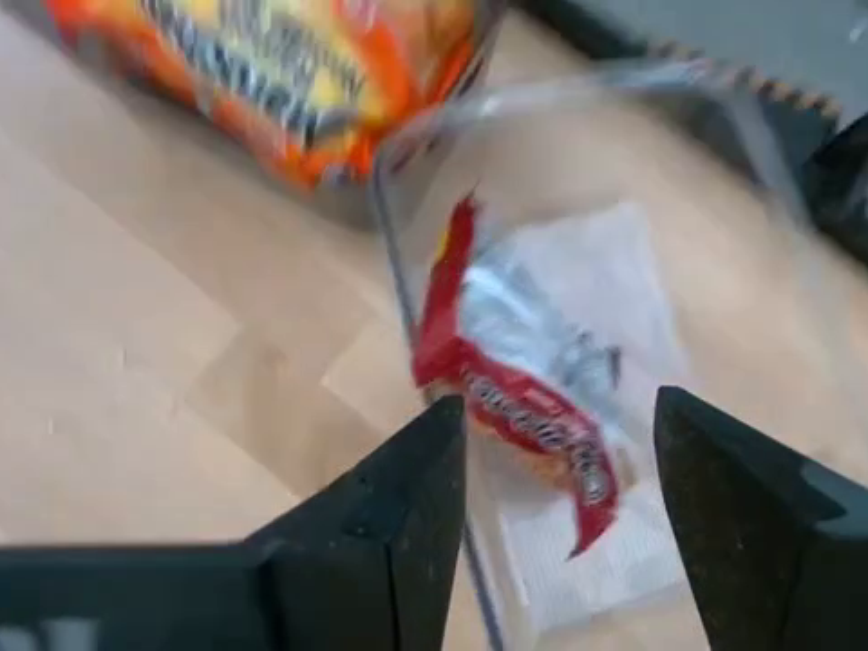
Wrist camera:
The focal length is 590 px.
**Question:** gap between jaw tips and the packet seen at <308, 73> (m)? Leave out the unit.
**Answer:** 0.176

